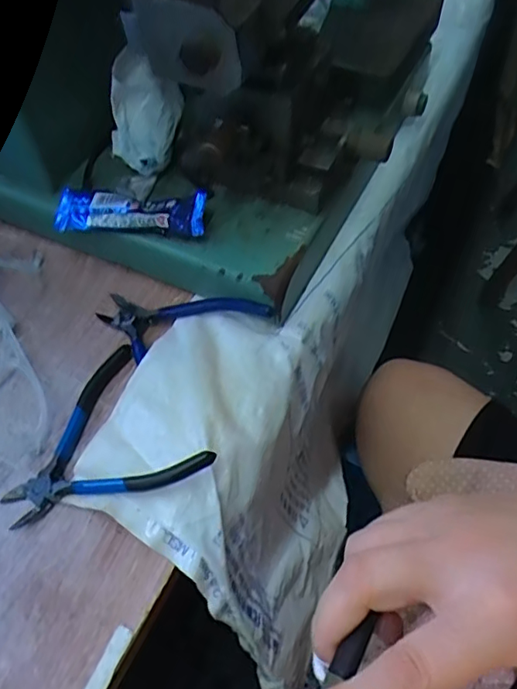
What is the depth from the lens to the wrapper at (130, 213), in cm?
38.9
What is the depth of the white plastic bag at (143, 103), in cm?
39.0
